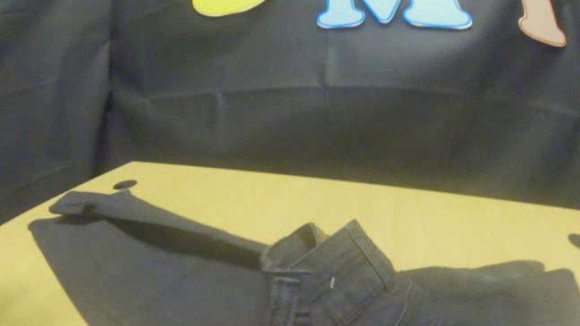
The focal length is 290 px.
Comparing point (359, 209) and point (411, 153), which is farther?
point (411, 153)

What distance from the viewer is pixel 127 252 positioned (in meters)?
0.278

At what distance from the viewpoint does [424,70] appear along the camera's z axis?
0.520 metres

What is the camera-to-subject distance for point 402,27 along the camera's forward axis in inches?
20.21

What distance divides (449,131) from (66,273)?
2.313 feet

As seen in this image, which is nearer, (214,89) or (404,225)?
(404,225)

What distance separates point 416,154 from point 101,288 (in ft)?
1.992

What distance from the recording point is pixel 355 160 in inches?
24.49

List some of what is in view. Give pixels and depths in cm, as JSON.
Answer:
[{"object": "jeans", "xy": [144, 294], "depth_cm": 21.3}]

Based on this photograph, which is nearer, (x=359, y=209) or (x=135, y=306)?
(x=135, y=306)

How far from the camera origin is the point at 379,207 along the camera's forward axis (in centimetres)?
40.4

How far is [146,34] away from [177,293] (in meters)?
0.888

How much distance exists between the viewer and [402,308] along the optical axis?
7.17 inches

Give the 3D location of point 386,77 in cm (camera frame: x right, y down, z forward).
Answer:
(20.0, -21.0, 55.4)

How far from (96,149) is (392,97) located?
37.77 inches

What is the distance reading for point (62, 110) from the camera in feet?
2.398

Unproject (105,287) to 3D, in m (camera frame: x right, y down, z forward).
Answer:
(-0.189, 0.134, 0.218)

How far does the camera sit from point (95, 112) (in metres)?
0.827
